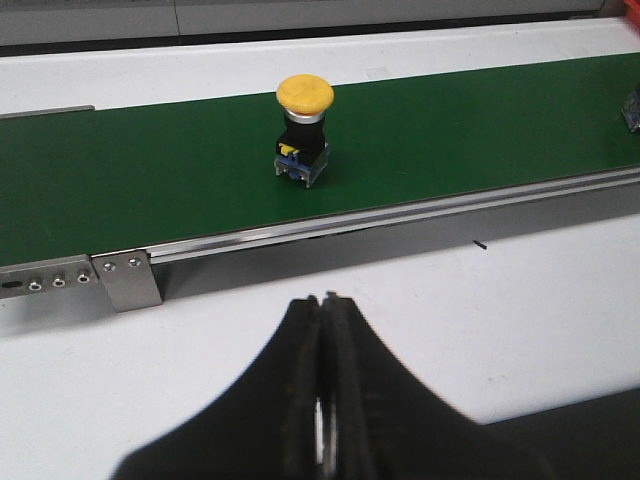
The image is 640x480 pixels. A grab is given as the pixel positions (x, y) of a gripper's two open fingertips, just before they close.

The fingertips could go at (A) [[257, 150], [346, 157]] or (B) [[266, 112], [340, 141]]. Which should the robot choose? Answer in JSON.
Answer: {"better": "B", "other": "slips"}

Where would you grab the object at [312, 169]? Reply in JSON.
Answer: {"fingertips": [[260, 122], [345, 127]]}

